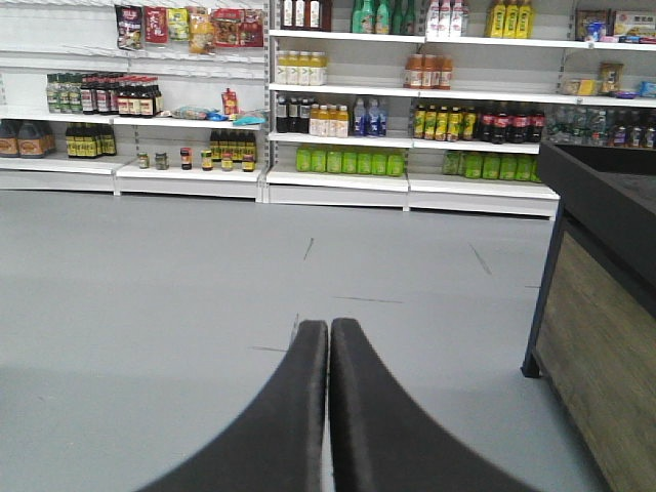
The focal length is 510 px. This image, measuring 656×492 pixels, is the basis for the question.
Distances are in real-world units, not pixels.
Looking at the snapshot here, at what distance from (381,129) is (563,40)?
3.922 feet

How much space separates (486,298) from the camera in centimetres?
211.5

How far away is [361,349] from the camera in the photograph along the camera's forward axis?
0.333 feet

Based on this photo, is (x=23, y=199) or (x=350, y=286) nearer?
(x=350, y=286)

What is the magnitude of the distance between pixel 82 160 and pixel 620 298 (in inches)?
126.37

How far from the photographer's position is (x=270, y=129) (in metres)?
3.33

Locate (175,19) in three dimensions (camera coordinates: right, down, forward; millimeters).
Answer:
(-911, -1298, 3152)

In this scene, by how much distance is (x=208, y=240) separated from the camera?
258.2 centimetres

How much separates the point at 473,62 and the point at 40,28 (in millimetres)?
2727

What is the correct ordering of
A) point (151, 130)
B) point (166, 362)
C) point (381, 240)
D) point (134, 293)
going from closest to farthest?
point (166, 362) < point (134, 293) < point (381, 240) < point (151, 130)

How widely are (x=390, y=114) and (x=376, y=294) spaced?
159.3 cm

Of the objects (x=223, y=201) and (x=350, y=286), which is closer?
(x=350, y=286)

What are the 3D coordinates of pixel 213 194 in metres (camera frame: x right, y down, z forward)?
(-0.690, -0.226, 3.180)

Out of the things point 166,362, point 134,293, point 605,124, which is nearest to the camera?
point 166,362

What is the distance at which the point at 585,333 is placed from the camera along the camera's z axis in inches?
49.76

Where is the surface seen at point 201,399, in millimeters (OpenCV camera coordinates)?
(-354, 489, 1477)

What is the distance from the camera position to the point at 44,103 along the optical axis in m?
3.45

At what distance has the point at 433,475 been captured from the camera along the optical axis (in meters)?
0.06

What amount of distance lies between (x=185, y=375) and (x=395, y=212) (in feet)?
6.03

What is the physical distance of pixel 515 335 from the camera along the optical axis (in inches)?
73.06

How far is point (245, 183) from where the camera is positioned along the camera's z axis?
3140mm

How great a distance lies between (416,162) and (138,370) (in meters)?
2.33

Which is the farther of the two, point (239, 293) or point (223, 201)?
point (223, 201)
